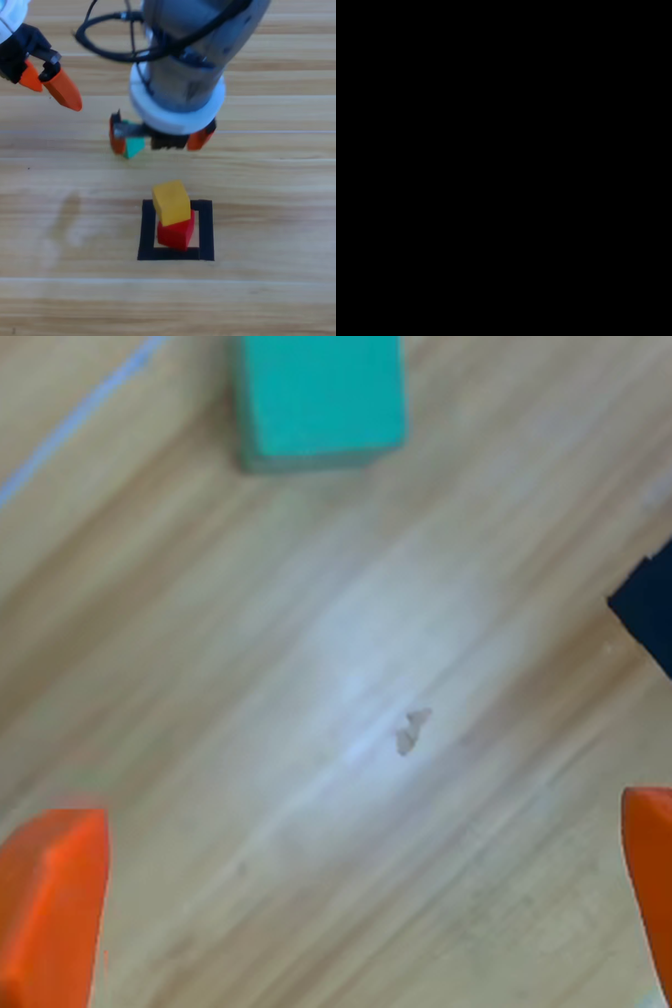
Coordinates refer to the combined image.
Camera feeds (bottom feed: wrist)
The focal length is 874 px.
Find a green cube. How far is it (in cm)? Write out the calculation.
Pixel: (317, 374)
Endpoints: (234, 382), (402, 372)
Apparent size = √((402 - 234)² + (382 - 372)²) = 168 px
Physical size ≈ 4.3 cm
Depth = focal length × physical size / apparent size = 874 × 4.3 / 168 = 22.4 cm
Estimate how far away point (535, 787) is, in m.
0.300
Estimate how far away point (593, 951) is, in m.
0.318
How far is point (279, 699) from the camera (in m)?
0.277
